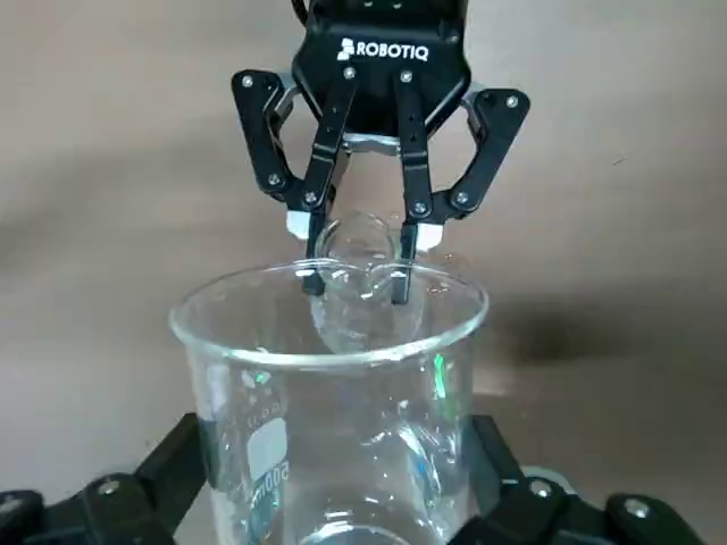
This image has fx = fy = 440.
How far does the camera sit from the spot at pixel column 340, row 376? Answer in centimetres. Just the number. 15.4
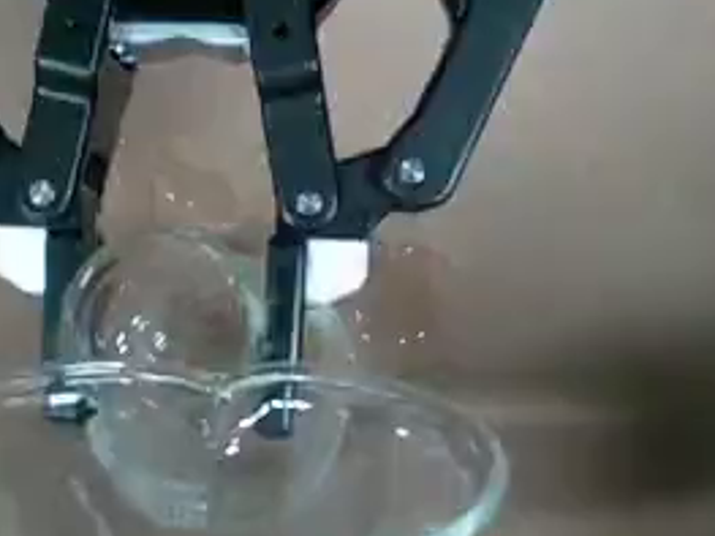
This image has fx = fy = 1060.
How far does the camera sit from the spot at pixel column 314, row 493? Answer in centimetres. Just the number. 22.4
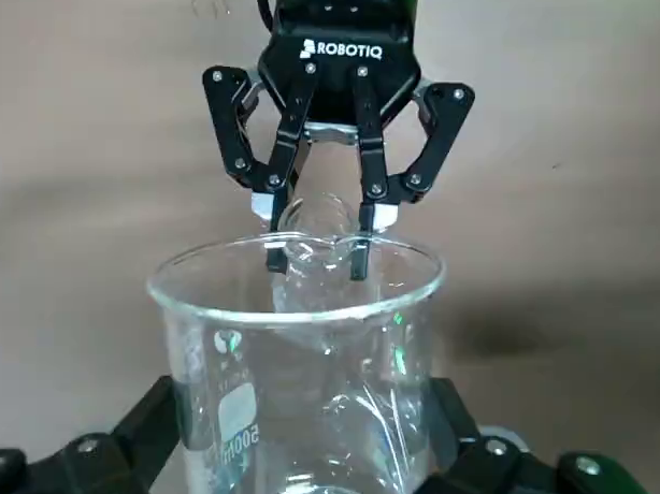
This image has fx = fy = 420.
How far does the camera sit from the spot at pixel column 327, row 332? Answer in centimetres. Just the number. 15.8
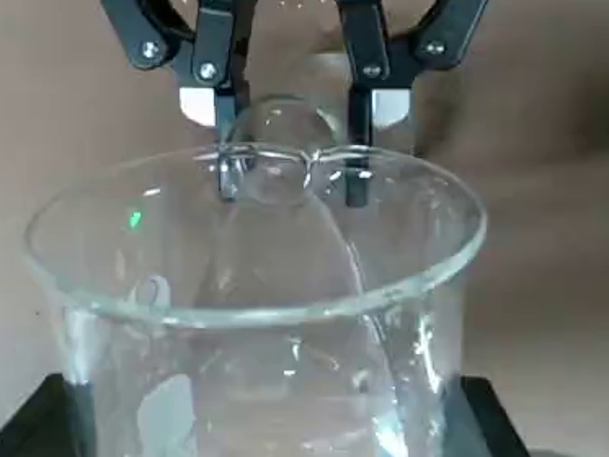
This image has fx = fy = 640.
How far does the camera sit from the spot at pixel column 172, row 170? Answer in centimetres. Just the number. 21.9
